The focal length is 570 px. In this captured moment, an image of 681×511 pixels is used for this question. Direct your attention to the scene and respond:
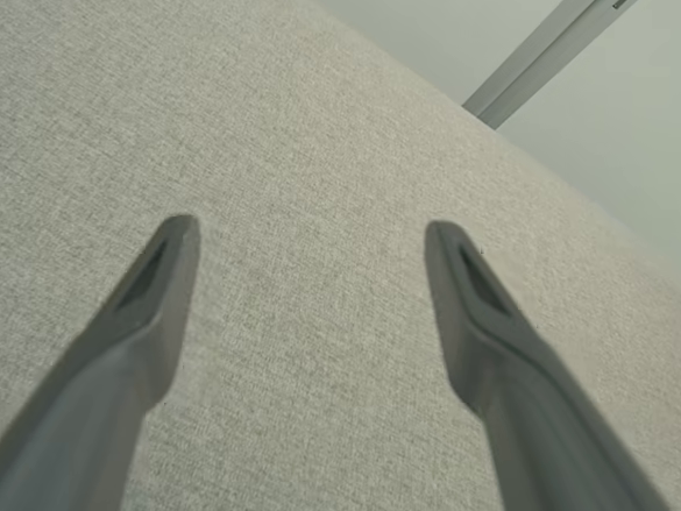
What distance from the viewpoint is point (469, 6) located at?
757 mm

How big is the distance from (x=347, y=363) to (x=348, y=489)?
4.7 centimetres

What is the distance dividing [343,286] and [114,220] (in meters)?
0.098

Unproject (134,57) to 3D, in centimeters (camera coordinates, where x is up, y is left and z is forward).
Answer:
(9.0, 9.3, 25.0)

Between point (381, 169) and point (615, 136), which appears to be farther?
point (615, 136)

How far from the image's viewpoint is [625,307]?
0.405 metres

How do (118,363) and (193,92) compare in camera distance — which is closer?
(118,363)

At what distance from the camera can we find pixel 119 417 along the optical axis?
75 millimetres

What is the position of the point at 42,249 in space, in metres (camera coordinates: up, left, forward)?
(0.002, 0.094, 0.174)

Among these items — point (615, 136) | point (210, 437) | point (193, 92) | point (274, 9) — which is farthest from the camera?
point (615, 136)

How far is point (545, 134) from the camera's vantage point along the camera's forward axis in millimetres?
877

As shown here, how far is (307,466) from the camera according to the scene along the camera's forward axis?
0.620 ft

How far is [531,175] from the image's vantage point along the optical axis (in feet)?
1.517

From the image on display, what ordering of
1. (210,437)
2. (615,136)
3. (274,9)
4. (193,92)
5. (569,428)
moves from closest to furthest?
(569,428)
(210,437)
(193,92)
(274,9)
(615,136)

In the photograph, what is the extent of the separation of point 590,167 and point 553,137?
86mm

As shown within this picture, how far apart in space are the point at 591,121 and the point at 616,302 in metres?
0.555

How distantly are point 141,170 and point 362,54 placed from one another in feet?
0.790

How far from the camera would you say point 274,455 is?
184 mm

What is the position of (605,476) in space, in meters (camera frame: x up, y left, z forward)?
(-0.026, -0.031, 0.069)

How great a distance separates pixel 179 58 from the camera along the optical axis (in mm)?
271

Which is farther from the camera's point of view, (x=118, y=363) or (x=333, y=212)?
(x=333, y=212)

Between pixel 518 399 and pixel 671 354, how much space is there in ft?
1.253

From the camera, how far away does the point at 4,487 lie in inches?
2.38
